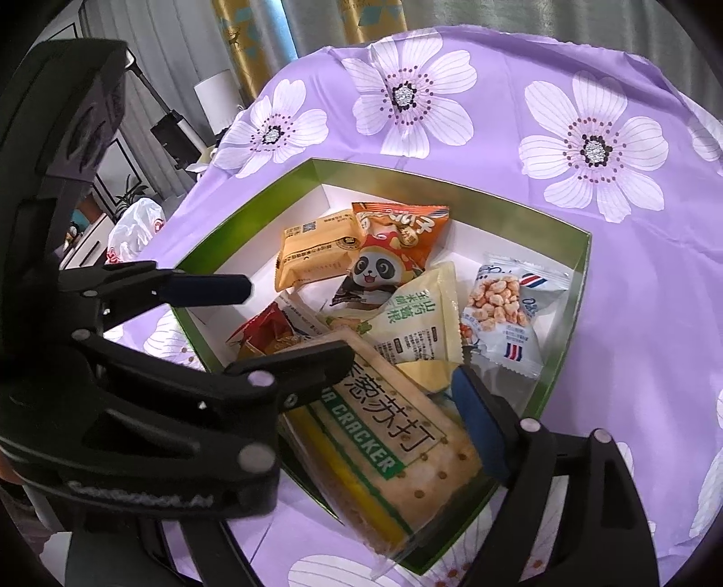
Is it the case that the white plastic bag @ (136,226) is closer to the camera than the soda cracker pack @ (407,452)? No.
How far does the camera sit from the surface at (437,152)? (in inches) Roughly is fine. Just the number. 15
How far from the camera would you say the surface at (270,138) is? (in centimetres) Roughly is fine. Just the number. 49
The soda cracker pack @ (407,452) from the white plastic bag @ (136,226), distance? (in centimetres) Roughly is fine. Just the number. 86
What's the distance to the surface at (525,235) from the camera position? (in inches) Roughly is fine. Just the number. 7
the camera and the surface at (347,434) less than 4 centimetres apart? No.
